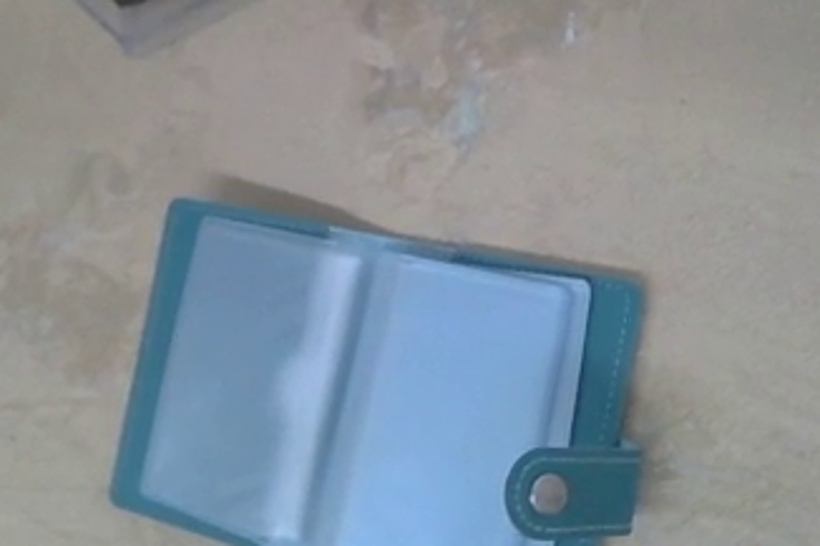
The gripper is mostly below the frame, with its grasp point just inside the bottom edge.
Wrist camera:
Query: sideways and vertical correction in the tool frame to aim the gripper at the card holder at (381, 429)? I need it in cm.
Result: left by 0.1 centimetres, down by 12.9 centimetres
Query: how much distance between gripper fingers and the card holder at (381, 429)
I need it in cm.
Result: 20.5 centimetres
